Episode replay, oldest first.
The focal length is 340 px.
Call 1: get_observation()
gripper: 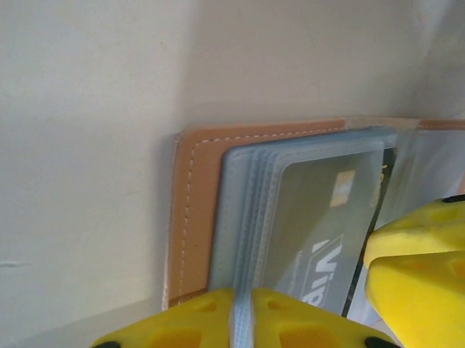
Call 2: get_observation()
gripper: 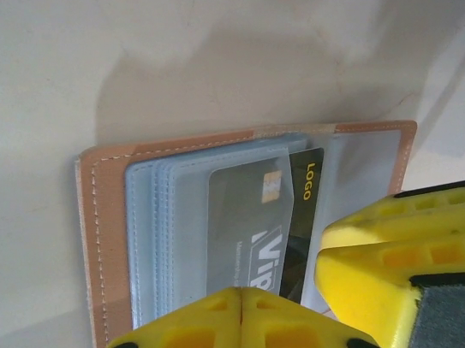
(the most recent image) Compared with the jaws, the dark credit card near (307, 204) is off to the right.
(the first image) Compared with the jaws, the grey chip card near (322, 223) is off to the right.
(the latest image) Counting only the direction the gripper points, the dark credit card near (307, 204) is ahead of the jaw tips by 2.1 inches.
